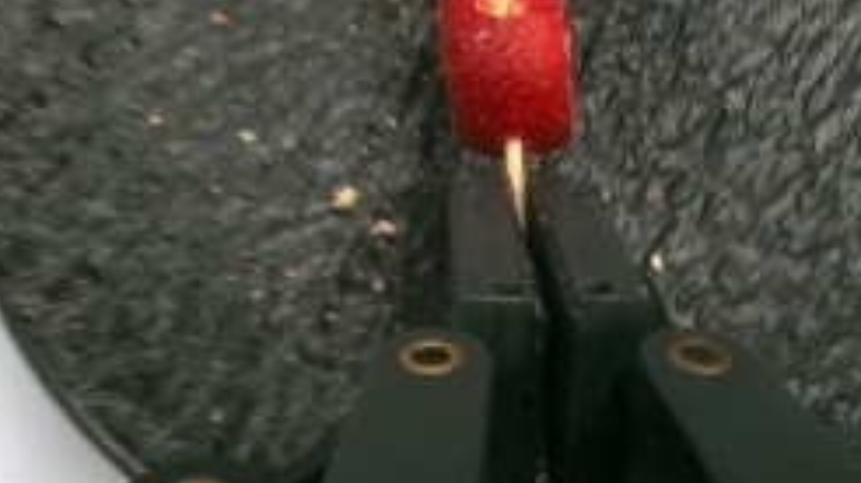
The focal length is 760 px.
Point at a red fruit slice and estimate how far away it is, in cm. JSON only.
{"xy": [502, 8], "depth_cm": 10.5}
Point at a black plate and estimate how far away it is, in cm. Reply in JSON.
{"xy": [789, 145], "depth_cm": 16.3}
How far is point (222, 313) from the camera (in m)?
0.127
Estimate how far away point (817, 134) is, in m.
0.164
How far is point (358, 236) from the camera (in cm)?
14.3
